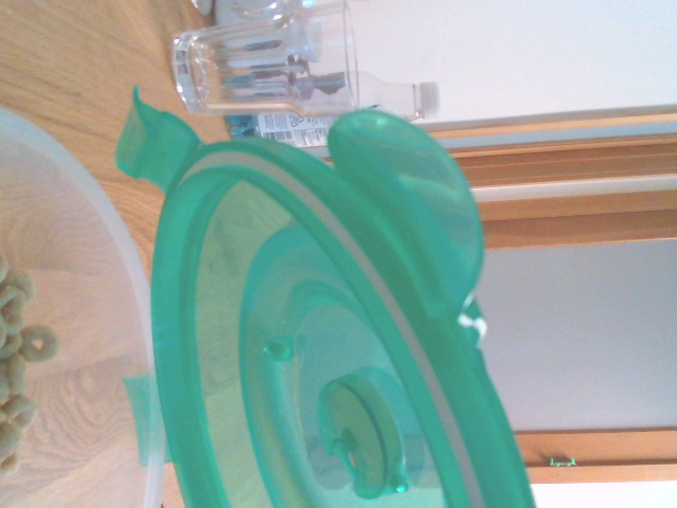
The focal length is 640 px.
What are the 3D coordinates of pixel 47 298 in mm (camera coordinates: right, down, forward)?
(-149, 26, 331)

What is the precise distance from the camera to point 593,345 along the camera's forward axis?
60.46 inches

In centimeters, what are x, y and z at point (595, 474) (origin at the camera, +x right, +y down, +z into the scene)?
(59.7, 53.0, 151.6)

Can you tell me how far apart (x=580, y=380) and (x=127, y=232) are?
4.545ft

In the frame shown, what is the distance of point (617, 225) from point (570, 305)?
22.9 centimetres

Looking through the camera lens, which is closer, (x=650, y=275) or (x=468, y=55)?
(x=468, y=55)

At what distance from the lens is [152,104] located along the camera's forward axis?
47.0 cm

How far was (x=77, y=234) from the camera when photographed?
1.191ft

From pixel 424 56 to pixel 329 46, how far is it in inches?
19.58

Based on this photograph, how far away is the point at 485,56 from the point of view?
0.980 meters

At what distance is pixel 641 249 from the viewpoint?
1462 mm

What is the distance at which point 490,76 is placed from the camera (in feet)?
3.286

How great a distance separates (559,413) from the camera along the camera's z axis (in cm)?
158.4

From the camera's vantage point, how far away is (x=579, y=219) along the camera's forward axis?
1477 millimetres

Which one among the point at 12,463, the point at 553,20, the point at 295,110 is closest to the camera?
the point at 12,463

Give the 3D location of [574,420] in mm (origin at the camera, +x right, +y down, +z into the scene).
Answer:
(569, 418, 1567)

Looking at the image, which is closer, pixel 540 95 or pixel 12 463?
pixel 12 463

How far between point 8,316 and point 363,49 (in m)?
0.776

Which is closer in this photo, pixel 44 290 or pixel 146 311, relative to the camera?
pixel 44 290

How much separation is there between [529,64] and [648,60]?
17.9 centimetres

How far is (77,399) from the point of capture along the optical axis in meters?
0.350

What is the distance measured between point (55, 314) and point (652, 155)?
119.9 cm

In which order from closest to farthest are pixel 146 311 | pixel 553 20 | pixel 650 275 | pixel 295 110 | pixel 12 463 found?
pixel 12 463 < pixel 146 311 < pixel 295 110 < pixel 553 20 < pixel 650 275
